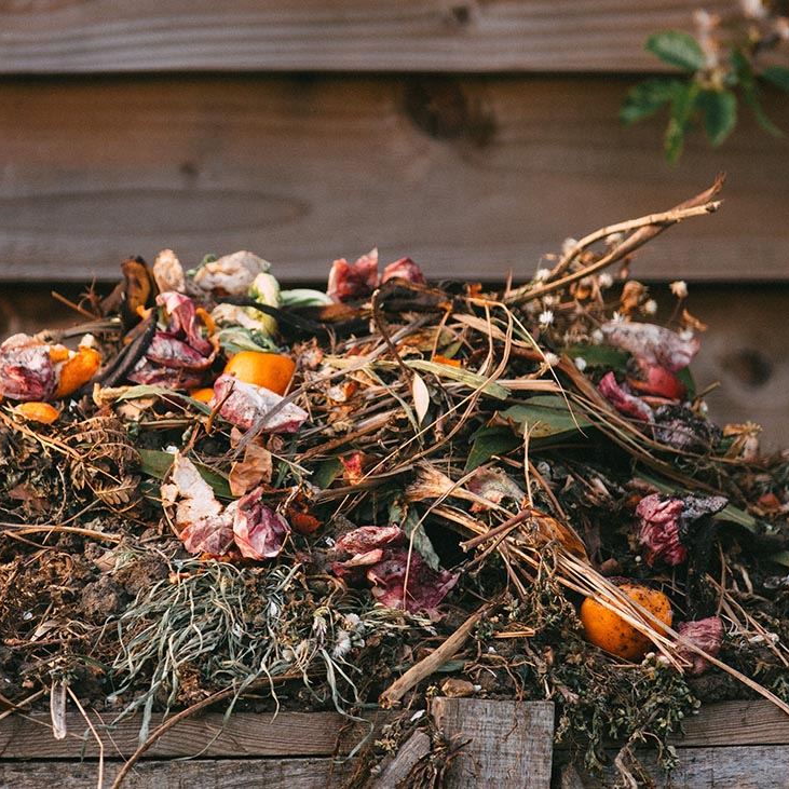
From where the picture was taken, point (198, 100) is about 150 cm away.
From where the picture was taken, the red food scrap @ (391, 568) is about 106 cm away.
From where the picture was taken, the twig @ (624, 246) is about 121 cm away.
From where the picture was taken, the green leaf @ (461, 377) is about 115 cm away.
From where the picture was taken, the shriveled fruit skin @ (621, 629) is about 105 cm away.
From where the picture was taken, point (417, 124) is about 151 cm away.
